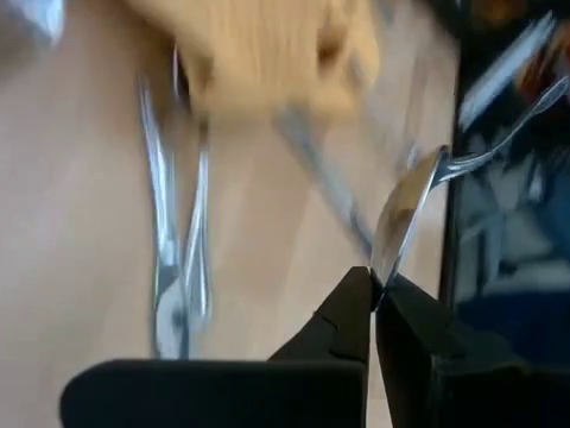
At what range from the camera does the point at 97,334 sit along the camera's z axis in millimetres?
187

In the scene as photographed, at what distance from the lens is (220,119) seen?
0.247m

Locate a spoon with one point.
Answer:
(409, 208)

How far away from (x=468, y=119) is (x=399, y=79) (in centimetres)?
15.2

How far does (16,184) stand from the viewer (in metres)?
0.182

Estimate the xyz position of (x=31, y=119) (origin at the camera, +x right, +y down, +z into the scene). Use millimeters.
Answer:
(-117, -44, 191)

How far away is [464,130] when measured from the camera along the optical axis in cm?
49.4

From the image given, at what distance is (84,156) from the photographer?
20.2 centimetres

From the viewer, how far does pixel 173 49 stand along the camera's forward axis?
0.245 m

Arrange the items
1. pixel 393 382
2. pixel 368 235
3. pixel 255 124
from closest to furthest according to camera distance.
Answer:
pixel 393 382 < pixel 255 124 < pixel 368 235

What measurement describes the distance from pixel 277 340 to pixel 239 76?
0.522ft

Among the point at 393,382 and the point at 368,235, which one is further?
the point at 368,235

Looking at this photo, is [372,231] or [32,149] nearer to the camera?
[32,149]

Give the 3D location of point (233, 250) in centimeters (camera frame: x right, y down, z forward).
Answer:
(-3.1, 2.2, 24.2)

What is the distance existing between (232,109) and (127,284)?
104 millimetres

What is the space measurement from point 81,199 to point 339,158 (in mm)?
195

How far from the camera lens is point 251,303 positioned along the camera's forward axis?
24.0 cm

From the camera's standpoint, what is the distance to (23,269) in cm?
17.7
